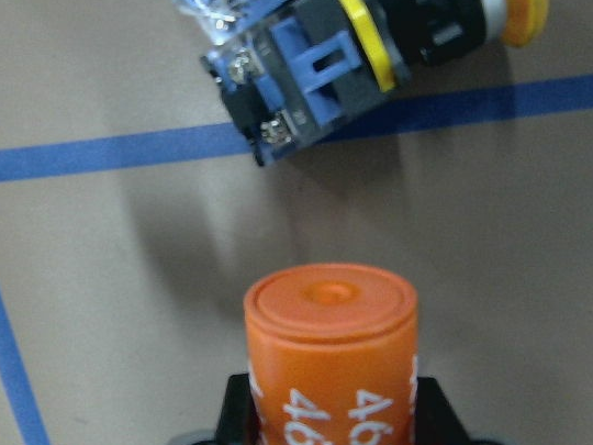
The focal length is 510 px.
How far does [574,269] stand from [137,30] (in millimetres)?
154

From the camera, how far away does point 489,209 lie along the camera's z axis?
159mm

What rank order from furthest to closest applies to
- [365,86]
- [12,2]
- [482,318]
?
[482,318] → [12,2] → [365,86]

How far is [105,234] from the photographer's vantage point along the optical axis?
0.533 feet

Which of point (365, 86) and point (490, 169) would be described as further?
point (490, 169)

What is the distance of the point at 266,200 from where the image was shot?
0.521 ft

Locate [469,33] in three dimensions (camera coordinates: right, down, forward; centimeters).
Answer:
(3.9, -4.3, 11.5)

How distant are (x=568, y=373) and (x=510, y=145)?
0.279ft

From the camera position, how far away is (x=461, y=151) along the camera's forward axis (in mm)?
154

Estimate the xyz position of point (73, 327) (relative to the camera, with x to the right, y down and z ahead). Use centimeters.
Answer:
(-7.5, 3.6, 17.2)

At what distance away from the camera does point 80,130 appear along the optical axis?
153mm

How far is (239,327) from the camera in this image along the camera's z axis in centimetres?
17.2

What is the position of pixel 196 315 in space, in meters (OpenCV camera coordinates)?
(-0.034, 0.031, 0.171)

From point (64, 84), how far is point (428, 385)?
0.138 m

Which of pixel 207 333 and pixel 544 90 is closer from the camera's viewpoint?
pixel 544 90

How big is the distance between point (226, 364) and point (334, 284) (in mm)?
57

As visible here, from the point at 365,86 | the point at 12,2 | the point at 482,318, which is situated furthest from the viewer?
the point at 482,318

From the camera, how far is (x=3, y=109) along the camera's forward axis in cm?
15.1

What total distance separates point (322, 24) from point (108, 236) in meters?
0.097

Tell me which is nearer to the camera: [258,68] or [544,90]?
[258,68]

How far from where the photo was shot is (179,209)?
0.160 meters

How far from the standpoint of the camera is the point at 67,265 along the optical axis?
0.166 meters

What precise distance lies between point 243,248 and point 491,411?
0.107 metres
